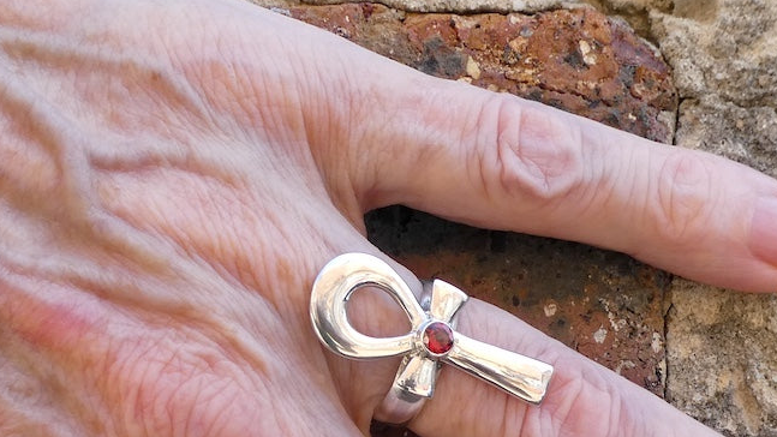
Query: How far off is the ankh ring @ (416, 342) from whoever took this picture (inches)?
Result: 7.7 in
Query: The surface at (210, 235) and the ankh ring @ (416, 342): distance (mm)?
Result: 30 mm
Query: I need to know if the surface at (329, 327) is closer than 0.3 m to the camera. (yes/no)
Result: yes
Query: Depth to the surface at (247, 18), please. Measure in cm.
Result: 20.4 cm
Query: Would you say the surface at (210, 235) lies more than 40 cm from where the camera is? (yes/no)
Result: no
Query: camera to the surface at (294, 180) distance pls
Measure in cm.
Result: 20.0 cm
